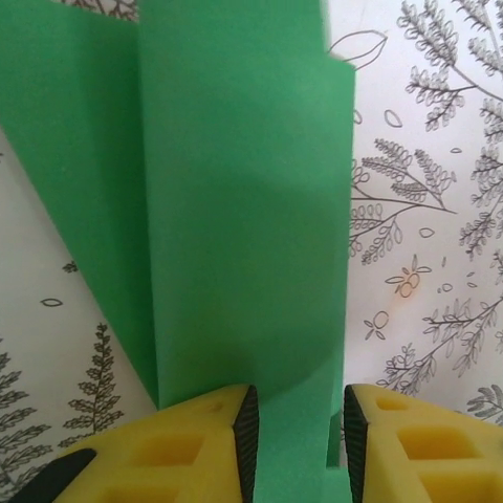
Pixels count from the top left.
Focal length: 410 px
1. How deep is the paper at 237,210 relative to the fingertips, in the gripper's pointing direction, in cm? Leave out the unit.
0.7
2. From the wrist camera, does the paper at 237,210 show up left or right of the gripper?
left
